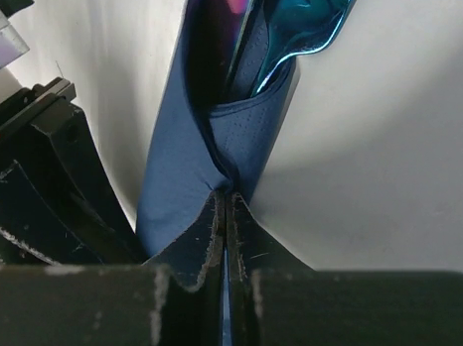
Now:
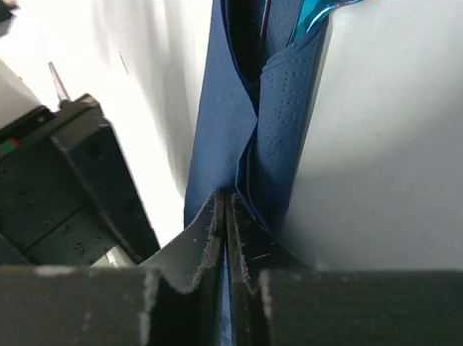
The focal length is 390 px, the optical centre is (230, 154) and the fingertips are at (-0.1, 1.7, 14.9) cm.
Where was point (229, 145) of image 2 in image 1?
[193, 159]
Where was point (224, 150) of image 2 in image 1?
[188, 162]
